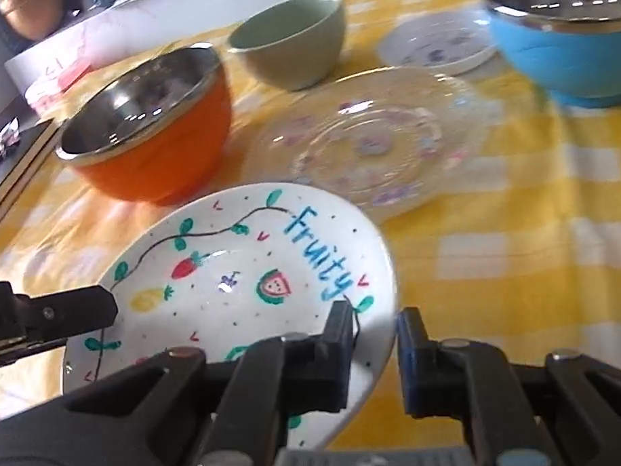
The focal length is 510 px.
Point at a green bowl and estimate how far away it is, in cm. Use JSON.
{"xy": [291, 41], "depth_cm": 34.3}
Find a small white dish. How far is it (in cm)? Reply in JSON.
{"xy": [438, 45], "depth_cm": 37.8}
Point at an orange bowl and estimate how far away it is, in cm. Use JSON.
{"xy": [154, 140], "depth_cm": 26.8}
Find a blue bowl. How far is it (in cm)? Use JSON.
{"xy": [587, 38], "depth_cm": 22.2}
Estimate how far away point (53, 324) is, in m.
0.152
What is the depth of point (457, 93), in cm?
31.4
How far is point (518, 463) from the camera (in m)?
0.056
